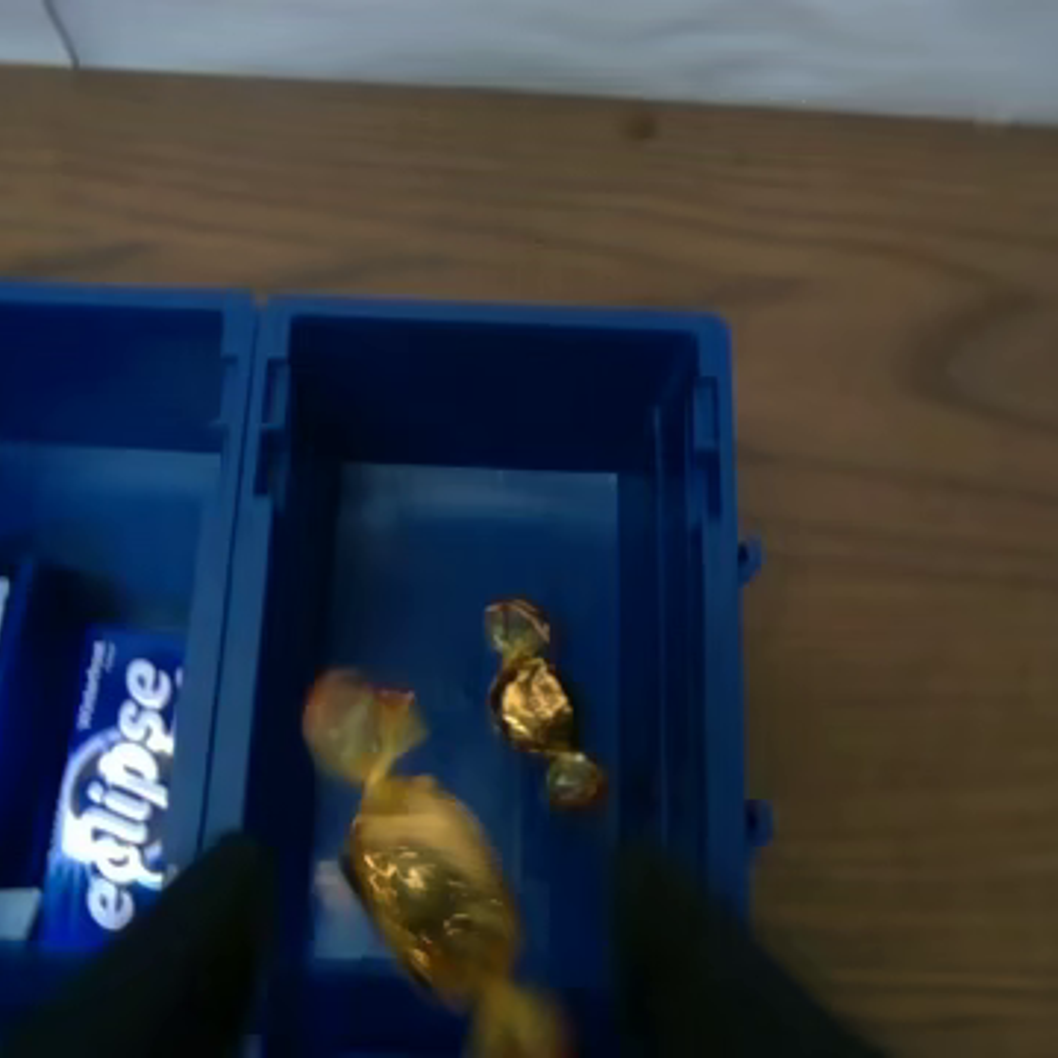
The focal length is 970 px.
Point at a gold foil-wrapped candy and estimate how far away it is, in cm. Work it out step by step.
Position in the image: (530, 703)
Edge pixels: (497, 605), (570, 806)
Size in the image = √((570 - 497)² + (806 - 605)²) = 214 px
Physical size ≈ 5.6 cm
Depth = focal length × physical size / size in the image = 970 × 5.6 / 214 = 25.4 cm
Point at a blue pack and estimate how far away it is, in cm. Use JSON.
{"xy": [107, 871], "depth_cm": 22.3}
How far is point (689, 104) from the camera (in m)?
0.322
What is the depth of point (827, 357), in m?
0.299
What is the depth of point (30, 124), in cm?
31.3
